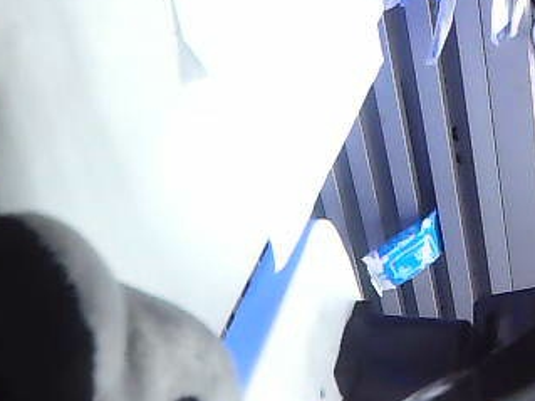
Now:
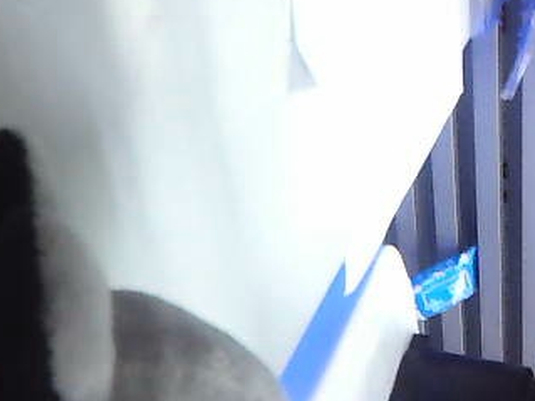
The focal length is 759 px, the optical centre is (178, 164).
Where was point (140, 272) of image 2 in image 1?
hidden
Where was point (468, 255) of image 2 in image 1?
[430, 220]
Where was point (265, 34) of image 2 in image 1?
[147, 29]
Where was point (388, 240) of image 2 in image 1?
[317, 214]
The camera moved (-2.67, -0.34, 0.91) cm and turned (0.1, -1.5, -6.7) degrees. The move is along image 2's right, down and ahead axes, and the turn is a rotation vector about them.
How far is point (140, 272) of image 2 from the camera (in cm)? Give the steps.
In image 1: hidden, so can't triangulate
Depth by eye: about 19.5 cm
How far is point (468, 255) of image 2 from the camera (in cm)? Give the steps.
In image 1: (430, 220)
Lens distortion: small
Without the rotation = (430, 220) rotated by (-0.1, 1.5, 6.7) degrees = (444, 252)
Parallax in x = 444 - 468 = -24 px
Pixels from centre = 444 - 178 = 266 px
Depth = (focal length * move right - pixels from centre * move ahead) / parallax = (759 * (-2.67) - 266 * 0.91) / (-24) = (-2026.53 - 242.06) / (-24) = -2268.59 / (-24) = 94.5 cm
